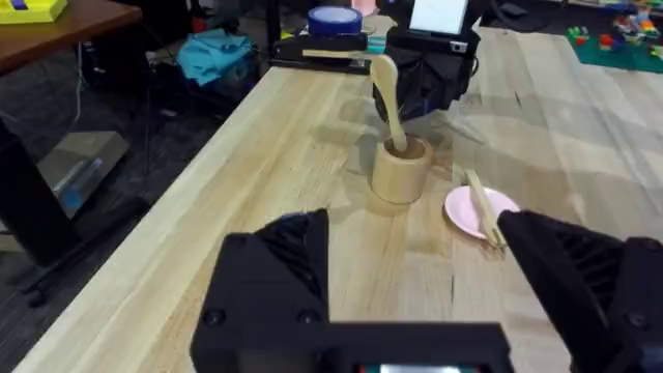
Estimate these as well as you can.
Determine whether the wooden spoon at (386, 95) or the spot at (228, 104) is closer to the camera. The wooden spoon at (386, 95), by the look of it.
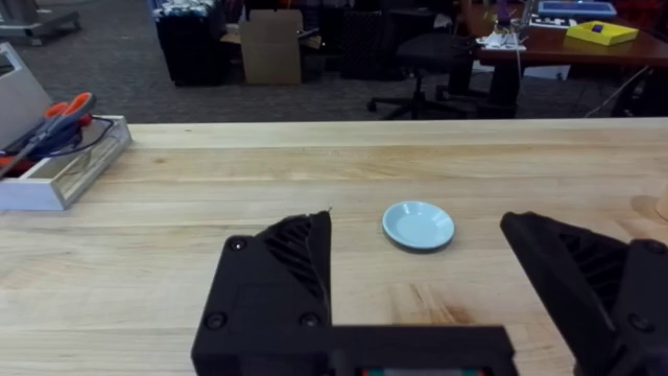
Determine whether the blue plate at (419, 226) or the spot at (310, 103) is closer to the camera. The blue plate at (419, 226), by the look of it.
